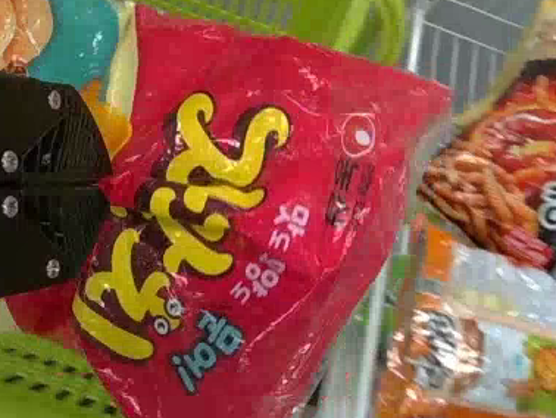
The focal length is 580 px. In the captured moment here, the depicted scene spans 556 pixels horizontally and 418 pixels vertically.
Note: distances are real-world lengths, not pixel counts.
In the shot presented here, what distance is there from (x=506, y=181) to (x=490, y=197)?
0.80 inches

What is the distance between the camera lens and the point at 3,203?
0.127m

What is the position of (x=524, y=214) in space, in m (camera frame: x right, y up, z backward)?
(0.222, -0.005, -0.513)

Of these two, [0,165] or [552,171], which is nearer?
[0,165]

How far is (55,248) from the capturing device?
0.144m

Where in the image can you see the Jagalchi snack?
(314,168)

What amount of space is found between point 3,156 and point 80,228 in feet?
0.097

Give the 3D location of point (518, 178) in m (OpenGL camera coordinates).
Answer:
(0.215, 0.027, -0.509)

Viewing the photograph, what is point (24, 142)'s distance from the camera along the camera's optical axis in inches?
5.19

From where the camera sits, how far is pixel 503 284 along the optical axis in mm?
476

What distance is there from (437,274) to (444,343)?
5.6cm

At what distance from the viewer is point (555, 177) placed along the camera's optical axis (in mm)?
504

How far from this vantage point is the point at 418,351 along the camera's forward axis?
0.462 meters

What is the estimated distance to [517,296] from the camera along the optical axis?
473 millimetres

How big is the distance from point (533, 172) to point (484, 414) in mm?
211

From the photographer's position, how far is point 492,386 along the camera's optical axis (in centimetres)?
44.9
